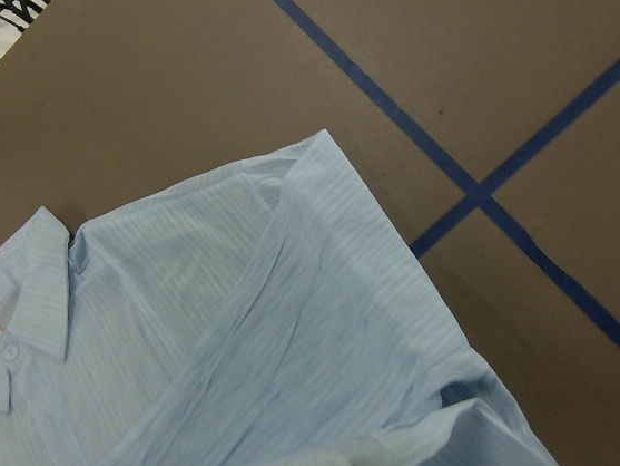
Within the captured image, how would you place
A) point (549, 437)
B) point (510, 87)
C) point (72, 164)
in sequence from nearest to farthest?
point (549, 437) → point (510, 87) → point (72, 164)

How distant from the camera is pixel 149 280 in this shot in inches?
15.28

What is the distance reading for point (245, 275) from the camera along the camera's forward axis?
0.358 metres

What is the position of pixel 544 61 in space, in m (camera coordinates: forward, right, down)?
(0.325, 0.147, -0.107)

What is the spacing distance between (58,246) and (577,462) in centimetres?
39.8

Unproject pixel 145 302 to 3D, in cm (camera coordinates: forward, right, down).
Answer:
(38.6, -12.4, 5.2)

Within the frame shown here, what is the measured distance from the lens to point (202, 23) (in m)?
0.417

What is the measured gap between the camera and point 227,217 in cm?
37.2

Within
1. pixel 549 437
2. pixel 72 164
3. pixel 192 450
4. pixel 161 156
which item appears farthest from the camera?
pixel 72 164

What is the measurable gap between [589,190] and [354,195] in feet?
0.455

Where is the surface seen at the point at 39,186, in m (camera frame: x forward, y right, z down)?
(0.443, -0.235, -0.040)

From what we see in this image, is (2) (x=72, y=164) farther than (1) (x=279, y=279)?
Yes

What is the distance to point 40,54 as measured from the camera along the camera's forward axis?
1.548 ft

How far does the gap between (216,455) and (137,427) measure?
66mm

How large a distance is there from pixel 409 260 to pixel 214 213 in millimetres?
147

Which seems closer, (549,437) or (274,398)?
(549,437)

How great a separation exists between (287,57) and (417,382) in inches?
9.74

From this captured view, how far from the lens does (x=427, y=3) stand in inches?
14.05

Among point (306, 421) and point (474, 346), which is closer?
point (474, 346)

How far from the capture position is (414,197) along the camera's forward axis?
1.104ft

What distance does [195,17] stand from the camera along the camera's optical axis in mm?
421

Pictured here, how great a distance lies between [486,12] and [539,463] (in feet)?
0.897

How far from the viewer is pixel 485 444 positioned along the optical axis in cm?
22.4
